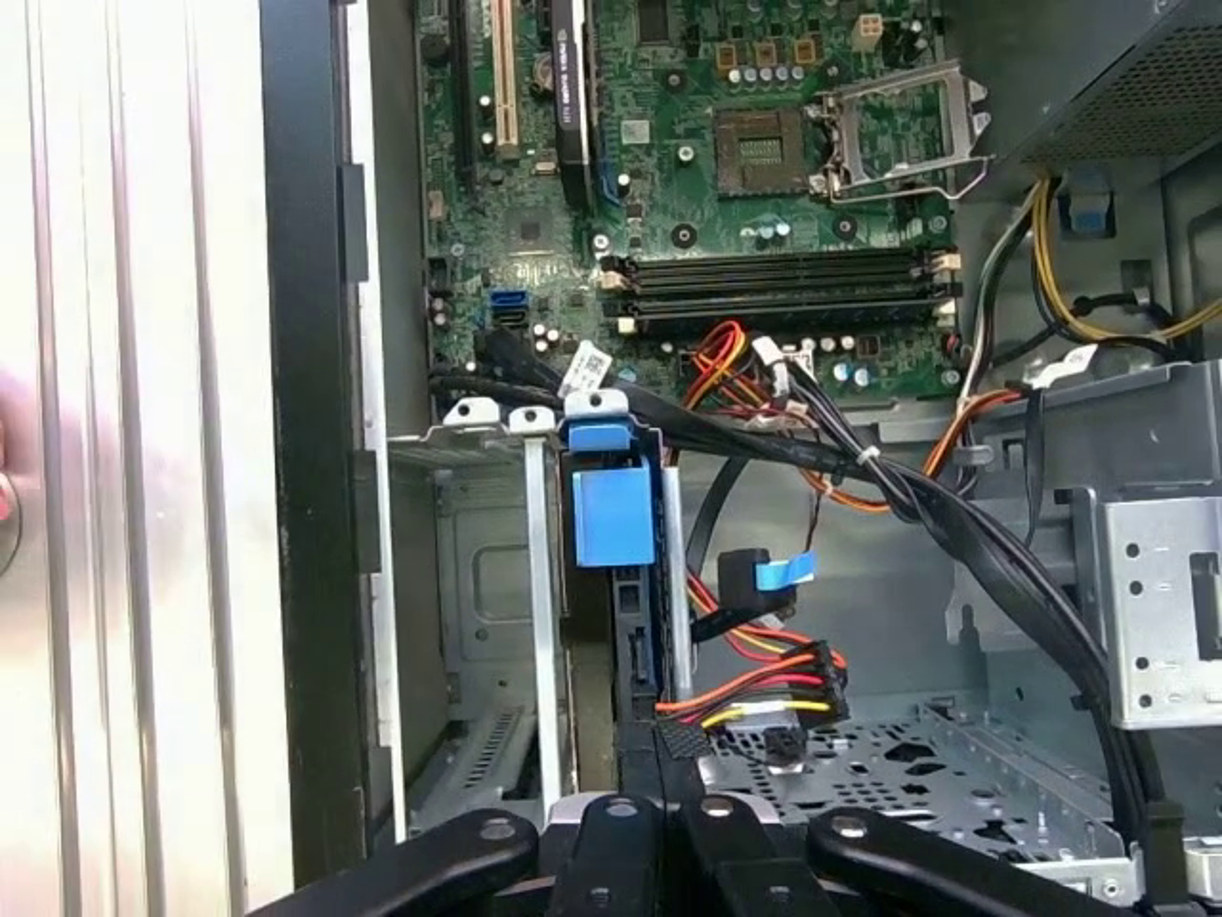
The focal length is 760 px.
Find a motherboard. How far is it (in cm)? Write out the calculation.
Location: (631, 153)
Endpoints: (426, 200), (946, 200)
Span in pixels = 946 - 426 = 520 px
Actual span ≈ 24.0 cm
Distance = focal length · actual span / span in pixels = 760 · 24.0 / 520 = 35.1 cm
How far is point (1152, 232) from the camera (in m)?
0.36
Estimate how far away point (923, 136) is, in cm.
35.1
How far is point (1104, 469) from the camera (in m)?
0.25
